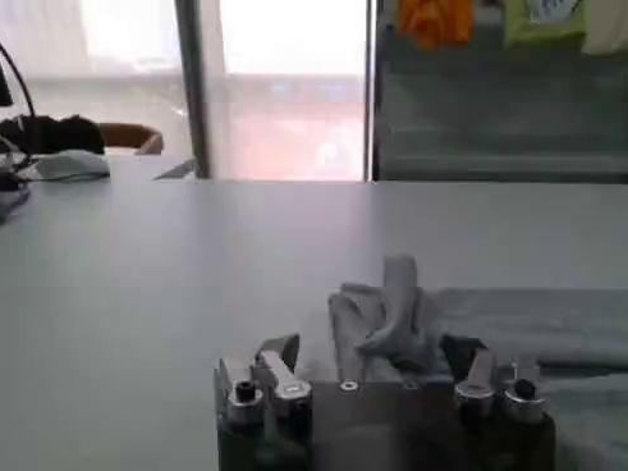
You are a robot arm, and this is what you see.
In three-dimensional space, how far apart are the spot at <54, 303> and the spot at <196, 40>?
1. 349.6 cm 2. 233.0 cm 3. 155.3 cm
3. 155.3 cm
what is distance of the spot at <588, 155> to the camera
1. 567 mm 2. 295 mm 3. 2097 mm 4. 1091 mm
4. 1091 mm
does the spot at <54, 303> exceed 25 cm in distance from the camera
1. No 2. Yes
2. Yes
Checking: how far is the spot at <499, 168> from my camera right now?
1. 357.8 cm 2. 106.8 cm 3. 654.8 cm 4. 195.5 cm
2. 106.8 cm
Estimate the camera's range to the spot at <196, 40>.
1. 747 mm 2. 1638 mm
2. 1638 mm
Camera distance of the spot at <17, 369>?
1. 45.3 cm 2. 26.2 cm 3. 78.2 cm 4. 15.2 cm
2. 26.2 cm
